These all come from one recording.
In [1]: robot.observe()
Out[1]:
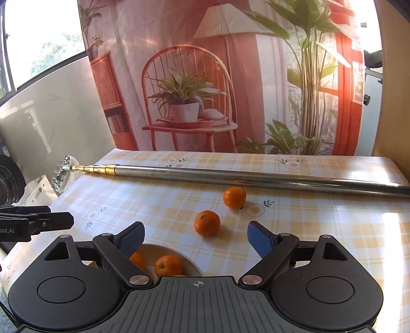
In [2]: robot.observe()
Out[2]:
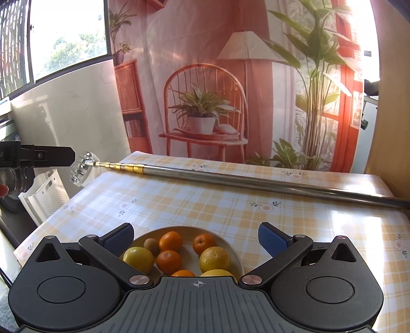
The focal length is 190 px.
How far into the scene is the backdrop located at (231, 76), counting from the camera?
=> 70.1 cm
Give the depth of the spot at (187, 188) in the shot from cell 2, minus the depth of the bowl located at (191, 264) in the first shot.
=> 26.1 cm
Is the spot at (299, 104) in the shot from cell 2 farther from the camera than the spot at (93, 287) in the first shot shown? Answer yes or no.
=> Yes
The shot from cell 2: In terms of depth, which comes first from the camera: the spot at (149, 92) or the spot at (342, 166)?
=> The spot at (342, 166)
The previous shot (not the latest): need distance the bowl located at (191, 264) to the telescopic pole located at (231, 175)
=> 19.1 cm
